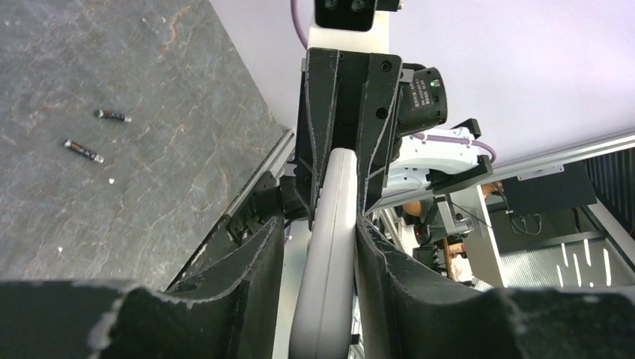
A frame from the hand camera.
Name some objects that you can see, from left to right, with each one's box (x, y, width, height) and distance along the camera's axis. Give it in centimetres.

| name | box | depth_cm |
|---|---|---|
| black battery | [63, 139, 41, 24] | 37.0 |
| black battery | [94, 109, 37, 14] | 40.1 |

